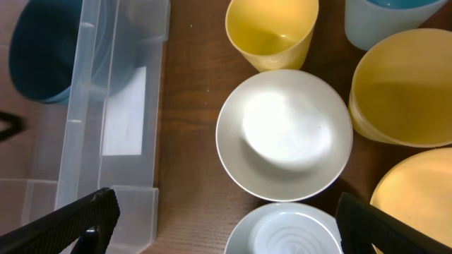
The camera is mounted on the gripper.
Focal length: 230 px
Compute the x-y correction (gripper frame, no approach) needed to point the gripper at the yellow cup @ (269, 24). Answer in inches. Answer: 1.9 in right and 2.7 in up
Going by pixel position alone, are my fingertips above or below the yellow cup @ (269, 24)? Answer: Below
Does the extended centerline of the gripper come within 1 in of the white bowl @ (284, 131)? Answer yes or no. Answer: No
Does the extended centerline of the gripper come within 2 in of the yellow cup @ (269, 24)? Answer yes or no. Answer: No
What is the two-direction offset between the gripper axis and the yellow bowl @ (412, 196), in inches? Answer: 6.5 in right and 2.7 in down
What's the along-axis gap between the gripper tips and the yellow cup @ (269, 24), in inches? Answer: 7.7 in
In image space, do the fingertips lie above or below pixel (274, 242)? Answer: Above
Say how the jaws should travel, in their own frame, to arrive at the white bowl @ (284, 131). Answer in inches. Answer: 2.5 in right, 1.4 in down and 5.9 in forward
